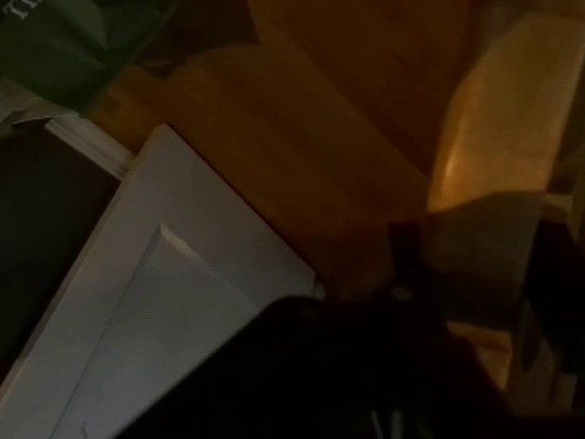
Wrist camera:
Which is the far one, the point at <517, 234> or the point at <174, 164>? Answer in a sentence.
The more distant is the point at <174, 164>.
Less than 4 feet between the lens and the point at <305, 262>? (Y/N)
N
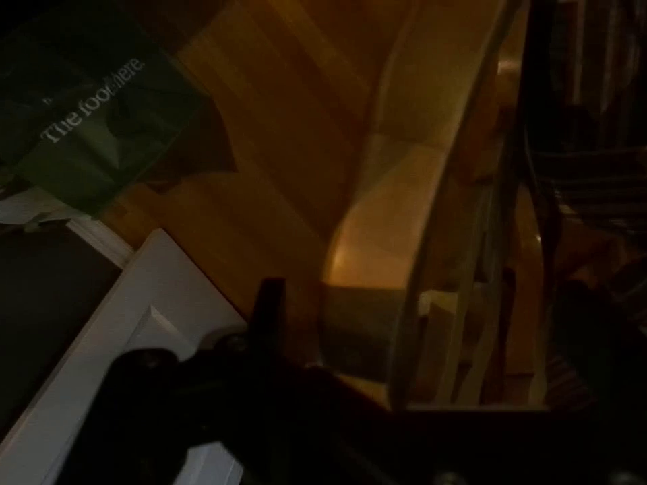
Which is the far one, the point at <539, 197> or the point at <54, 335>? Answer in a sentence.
The more distant is the point at <54, 335>.
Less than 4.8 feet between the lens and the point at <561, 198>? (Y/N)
Y
